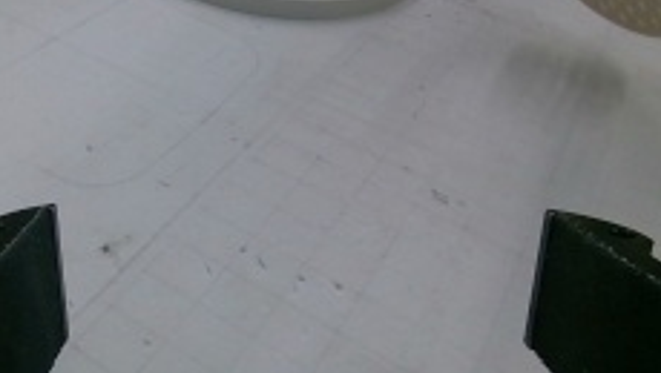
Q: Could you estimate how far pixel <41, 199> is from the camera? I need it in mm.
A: 237 millimeters, roughly.
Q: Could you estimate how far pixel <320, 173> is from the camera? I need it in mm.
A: 282 millimeters, roughly.
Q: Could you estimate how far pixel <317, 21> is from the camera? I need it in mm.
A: 378 millimeters, roughly.
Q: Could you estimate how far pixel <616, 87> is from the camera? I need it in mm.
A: 389 millimeters, roughly.
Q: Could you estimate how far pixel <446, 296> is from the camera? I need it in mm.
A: 248 millimeters, roughly.
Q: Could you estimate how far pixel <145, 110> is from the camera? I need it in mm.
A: 289 millimeters, roughly.
